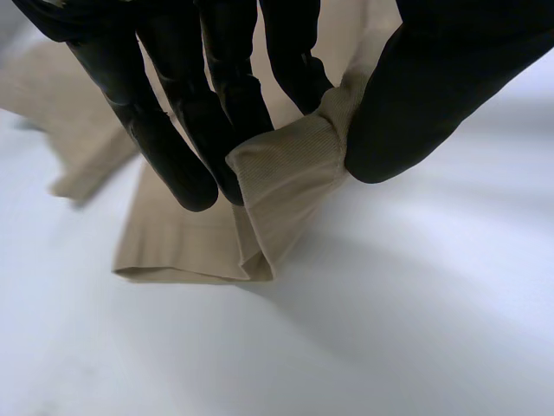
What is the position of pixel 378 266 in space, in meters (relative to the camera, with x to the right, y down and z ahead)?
(0.064, 0.035, 0.216)

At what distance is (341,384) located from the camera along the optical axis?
0.20m

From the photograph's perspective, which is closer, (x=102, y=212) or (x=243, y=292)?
(x=243, y=292)

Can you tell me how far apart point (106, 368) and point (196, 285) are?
0.09m

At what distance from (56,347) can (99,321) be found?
4.2 cm

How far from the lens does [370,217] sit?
22.8 centimetres

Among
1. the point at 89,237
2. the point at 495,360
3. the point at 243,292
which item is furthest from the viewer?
the point at 89,237

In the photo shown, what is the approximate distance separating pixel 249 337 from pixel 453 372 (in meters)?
0.12

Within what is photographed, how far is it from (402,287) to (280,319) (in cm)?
7.9

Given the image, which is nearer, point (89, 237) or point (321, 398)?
point (321, 398)

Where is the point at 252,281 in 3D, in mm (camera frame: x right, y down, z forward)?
(-18, 49, 236)

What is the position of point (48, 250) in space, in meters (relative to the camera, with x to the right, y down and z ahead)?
(-0.220, 0.039, 0.324)

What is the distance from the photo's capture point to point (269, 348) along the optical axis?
0.22 m

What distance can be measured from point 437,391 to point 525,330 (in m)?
0.06

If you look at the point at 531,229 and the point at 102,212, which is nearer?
the point at 531,229

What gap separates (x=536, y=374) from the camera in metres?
0.17

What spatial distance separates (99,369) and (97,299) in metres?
0.06

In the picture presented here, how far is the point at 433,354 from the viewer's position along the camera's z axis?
189mm

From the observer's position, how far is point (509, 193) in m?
0.21

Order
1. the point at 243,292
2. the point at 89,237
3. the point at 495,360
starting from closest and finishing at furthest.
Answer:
the point at 495,360, the point at 243,292, the point at 89,237

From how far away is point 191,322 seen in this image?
244mm

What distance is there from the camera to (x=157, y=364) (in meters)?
0.24

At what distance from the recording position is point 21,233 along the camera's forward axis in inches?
13.72
